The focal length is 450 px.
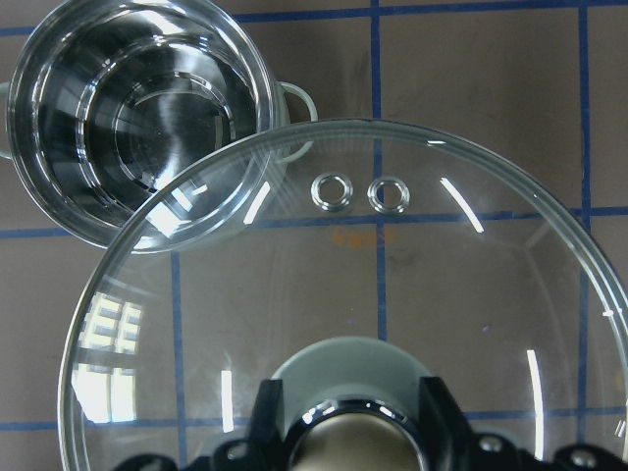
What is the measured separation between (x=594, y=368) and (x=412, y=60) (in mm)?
405

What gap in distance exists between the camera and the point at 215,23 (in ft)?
1.28

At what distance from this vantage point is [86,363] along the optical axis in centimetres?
19.2

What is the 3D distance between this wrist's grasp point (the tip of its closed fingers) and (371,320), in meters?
0.36

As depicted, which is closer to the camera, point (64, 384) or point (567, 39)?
point (64, 384)

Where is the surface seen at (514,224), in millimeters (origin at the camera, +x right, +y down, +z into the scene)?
(206, -9, 480)

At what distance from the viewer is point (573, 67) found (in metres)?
0.51

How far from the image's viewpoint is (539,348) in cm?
51.9

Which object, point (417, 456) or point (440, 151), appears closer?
point (417, 456)

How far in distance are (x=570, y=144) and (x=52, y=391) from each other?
2.208ft

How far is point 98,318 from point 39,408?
46.5 cm

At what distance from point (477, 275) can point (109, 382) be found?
0.41 metres

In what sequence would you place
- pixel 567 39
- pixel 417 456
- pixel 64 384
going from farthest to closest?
pixel 567 39 > pixel 64 384 > pixel 417 456

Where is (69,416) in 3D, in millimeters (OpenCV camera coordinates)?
(-103, 76, 186)

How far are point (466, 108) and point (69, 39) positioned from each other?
40.7 centimetres

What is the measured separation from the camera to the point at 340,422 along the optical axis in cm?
13.1

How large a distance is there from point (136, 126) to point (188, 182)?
329 mm

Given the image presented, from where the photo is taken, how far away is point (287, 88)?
405 mm

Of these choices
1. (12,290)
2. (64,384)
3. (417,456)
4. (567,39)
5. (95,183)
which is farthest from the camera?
(12,290)

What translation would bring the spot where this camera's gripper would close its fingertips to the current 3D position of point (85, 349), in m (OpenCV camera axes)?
(-0.110, -0.010, 0.031)

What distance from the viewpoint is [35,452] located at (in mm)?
550

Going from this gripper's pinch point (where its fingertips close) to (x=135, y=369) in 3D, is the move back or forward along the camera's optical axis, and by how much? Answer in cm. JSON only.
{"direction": "forward", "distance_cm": 5.1}

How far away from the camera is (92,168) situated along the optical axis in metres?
0.46

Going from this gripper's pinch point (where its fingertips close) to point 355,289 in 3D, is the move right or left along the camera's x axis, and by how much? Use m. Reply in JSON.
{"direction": "right", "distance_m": 0.030}

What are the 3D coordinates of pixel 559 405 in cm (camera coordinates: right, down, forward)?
(28.4, 20.5, 53.4)

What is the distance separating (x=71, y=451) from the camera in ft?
0.60

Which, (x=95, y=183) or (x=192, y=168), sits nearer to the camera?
(x=192, y=168)
